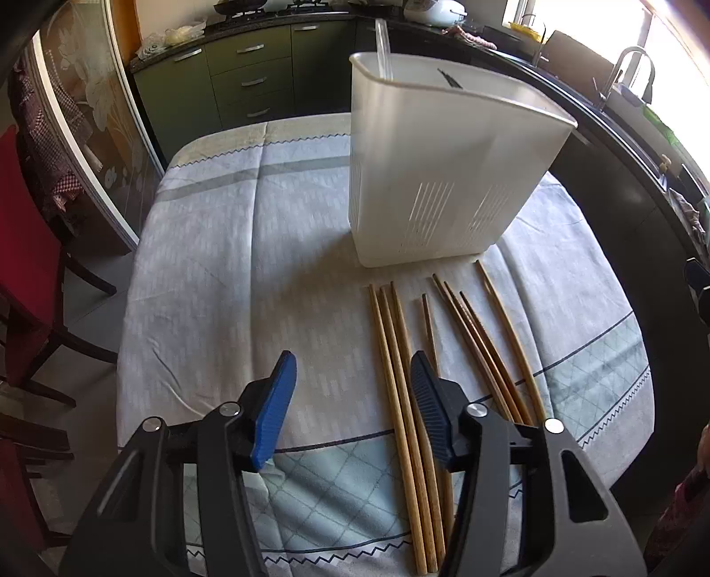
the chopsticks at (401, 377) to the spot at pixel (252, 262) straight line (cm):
15.6
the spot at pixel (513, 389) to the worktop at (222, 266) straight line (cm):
26.7
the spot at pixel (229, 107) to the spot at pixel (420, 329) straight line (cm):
164.5
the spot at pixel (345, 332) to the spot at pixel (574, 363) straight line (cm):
22.4
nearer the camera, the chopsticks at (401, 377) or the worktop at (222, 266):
chopsticks
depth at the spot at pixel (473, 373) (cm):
19.0
